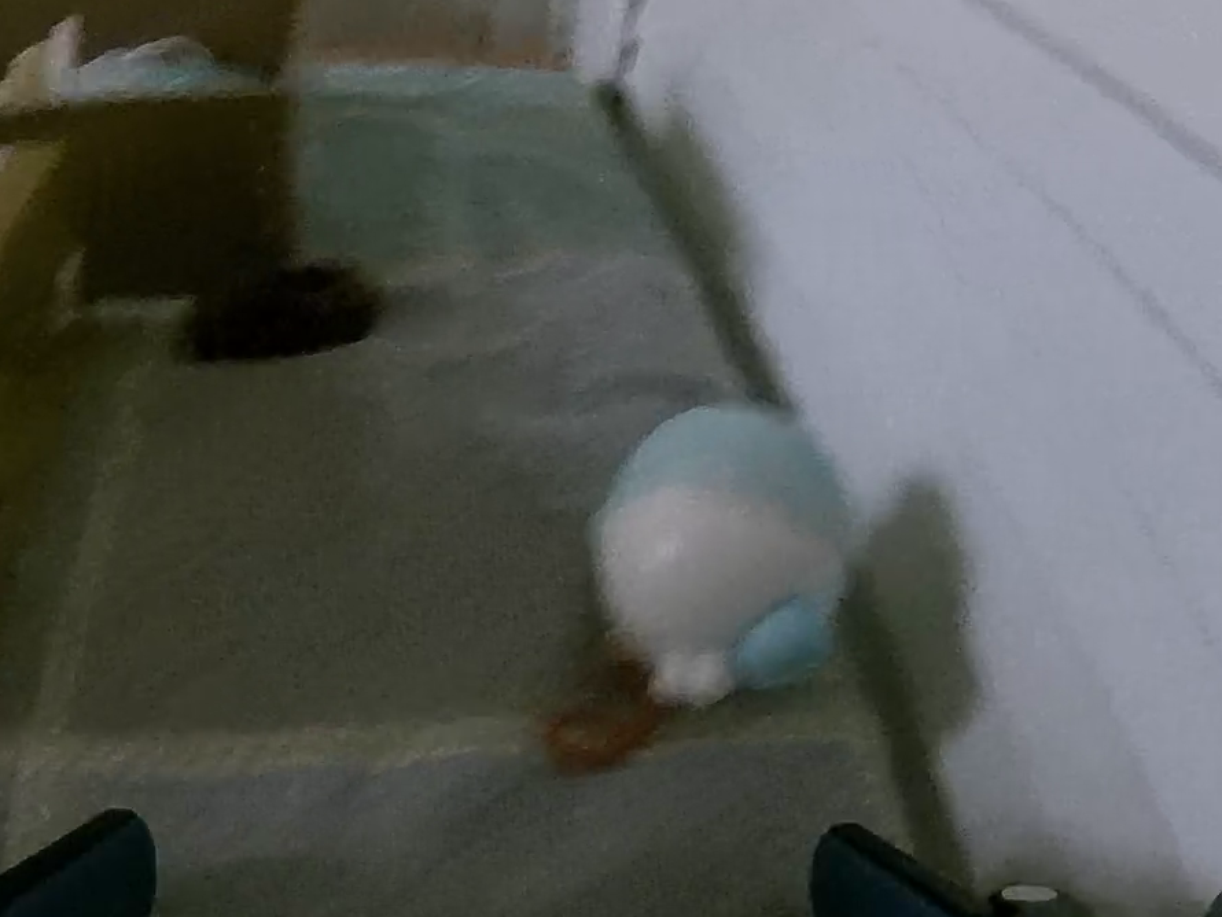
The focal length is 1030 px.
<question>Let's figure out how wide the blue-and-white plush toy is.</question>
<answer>4.6 centimetres</answer>
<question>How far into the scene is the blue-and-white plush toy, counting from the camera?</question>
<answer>16.3 centimetres</answer>
